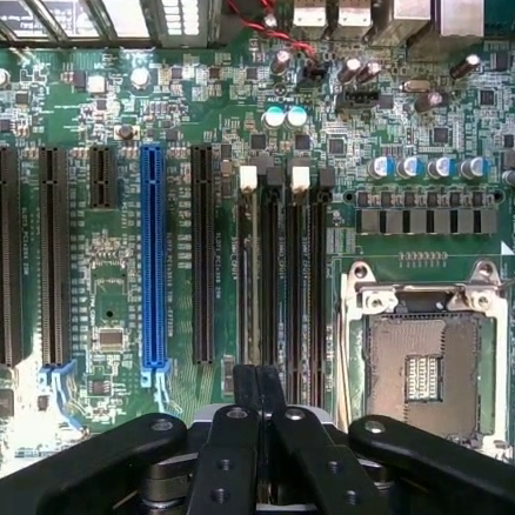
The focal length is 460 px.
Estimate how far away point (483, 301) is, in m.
0.20
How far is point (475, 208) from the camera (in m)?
0.20
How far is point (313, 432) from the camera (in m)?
0.10
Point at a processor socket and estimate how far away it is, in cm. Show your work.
Location: (427, 356)
Edges: (337, 360), (509, 359)
Size in pixels = √((509 - 337)² + (360 - 359)²) = 172 px
Actual size ≈ 7.8 cm
Distance from the camera = focal length · actual size / size in pixels = 460 · 7.8 / 172 = 20.9 cm
